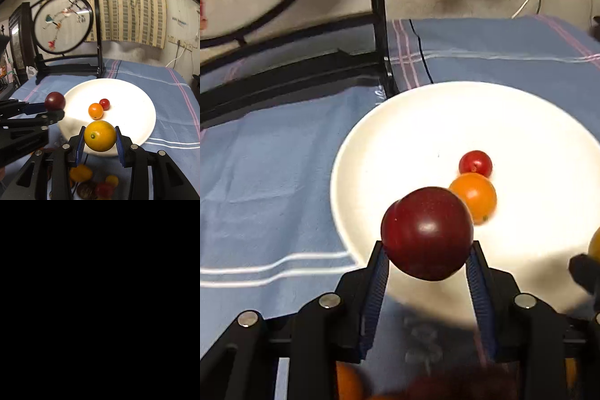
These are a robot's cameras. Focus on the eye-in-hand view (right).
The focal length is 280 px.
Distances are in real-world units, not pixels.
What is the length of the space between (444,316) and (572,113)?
307mm

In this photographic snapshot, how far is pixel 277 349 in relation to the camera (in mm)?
71

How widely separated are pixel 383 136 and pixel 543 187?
16.2cm

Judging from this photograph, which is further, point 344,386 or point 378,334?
point 378,334

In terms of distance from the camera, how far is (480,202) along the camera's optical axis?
0.645ft

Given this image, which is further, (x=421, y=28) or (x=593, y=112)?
(x=421, y=28)

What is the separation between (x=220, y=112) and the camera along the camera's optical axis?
315 millimetres

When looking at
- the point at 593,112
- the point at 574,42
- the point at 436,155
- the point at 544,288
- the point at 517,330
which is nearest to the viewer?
the point at 517,330

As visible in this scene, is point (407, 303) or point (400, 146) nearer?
point (407, 303)

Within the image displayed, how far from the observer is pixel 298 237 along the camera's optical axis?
0.227 m

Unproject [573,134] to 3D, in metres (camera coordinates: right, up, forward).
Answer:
(0.182, 0.067, 0.243)

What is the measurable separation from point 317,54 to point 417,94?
14.1cm

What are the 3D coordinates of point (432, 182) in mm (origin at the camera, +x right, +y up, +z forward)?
(29, 16, 248)

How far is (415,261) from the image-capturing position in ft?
0.347

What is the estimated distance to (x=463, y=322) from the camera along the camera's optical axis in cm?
15.1

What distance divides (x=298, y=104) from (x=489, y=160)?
0.263 metres

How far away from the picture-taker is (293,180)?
0.886 feet

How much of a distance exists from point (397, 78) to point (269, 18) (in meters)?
0.198

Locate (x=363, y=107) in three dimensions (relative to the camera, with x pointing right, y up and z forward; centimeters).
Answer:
(-4.6, 11.3, 32.7)

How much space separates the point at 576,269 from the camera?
0.357 feet

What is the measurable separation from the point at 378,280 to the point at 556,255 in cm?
16.4

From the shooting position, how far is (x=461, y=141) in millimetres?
273

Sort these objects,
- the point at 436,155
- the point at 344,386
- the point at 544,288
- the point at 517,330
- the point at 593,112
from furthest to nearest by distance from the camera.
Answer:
the point at 593,112 → the point at 436,155 → the point at 544,288 → the point at 344,386 → the point at 517,330
